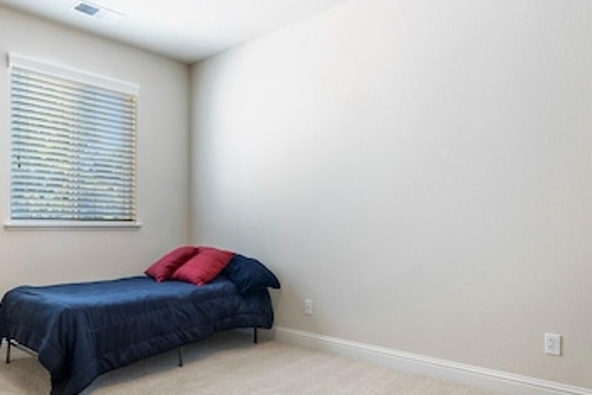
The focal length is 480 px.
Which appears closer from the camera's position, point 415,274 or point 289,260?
point 415,274

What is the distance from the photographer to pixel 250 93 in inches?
172

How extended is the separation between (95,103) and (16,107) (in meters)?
0.72

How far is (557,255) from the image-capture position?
295 cm

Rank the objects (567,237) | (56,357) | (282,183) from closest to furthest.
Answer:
1. (56,357)
2. (567,237)
3. (282,183)

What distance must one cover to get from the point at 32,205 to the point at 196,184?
65.4 inches

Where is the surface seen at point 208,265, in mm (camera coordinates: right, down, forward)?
(-730, 560, 3802)

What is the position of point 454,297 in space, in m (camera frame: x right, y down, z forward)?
(0.97, 0.65, 3.27)

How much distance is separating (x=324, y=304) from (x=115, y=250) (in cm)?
189

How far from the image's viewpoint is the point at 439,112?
3.39 m

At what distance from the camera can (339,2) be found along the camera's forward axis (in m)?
3.80

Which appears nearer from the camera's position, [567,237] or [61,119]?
[567,237]

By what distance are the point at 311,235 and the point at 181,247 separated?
126 centimetres

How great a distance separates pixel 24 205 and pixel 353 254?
2.57m

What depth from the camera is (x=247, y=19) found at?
3.92m

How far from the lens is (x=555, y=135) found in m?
2.99

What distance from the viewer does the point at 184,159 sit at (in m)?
4.76

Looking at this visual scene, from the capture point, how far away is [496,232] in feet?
10.3

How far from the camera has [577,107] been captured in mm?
2946

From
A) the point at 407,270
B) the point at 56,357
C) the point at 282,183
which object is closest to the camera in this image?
the point at 56,357

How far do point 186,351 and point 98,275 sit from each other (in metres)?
1.06

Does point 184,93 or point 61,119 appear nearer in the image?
point 61,119

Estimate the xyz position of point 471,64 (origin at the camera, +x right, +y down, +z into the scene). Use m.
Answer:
(1.03, -0.80, 3.29)
